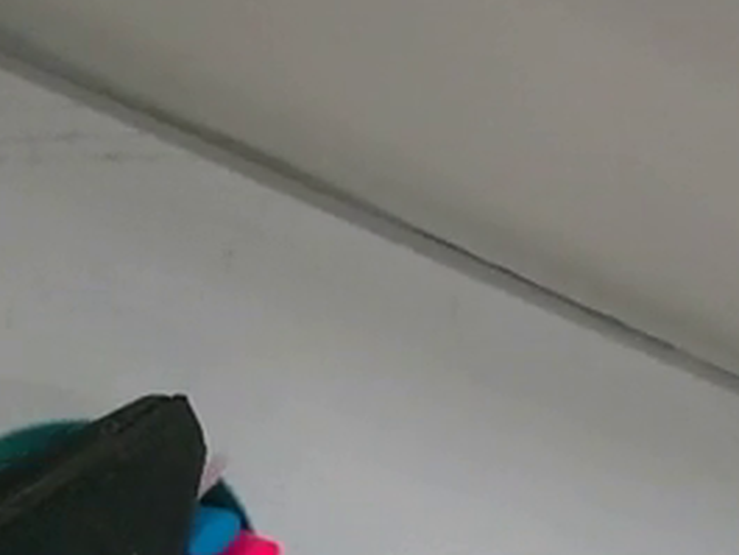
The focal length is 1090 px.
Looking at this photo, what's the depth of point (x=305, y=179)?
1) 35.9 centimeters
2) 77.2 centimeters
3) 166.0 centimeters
2)

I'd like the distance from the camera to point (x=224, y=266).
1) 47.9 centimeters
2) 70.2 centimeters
2)

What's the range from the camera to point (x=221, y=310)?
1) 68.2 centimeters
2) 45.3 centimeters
1)

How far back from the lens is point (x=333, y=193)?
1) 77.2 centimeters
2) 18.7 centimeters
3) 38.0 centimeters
1)

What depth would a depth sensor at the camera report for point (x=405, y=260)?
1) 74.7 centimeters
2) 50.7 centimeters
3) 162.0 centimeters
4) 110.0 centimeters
1)

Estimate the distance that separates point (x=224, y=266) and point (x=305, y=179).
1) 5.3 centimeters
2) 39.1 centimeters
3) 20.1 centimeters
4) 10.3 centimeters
4)

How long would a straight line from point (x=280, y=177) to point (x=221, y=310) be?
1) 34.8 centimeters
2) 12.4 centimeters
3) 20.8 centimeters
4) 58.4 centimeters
2)

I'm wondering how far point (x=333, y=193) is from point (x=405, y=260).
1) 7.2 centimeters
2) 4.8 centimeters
1)

